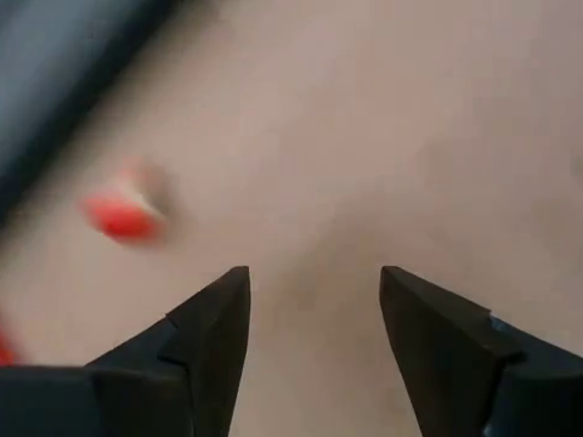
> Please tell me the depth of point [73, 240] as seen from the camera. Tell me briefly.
Seen from the camera, point [73, 240] lies at a depth of 7 inches.
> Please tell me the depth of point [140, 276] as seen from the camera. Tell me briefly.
Seen from the camera, point [140, 276] lies at a depth of 7 inches.
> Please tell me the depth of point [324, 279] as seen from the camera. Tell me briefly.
Seen from the camera, point [324, 279] lies at a depth of 6 inches.
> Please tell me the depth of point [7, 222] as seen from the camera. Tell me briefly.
Seen from the camera, point [7, 222] lies at a depth of 7 inches.
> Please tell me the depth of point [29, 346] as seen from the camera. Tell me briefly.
Seen from the camera, point [29, 346] lies at a depth of 7 inches.
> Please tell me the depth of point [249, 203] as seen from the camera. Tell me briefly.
Seen from the camera, point [249, 203] lies at a depth of 6 inches.
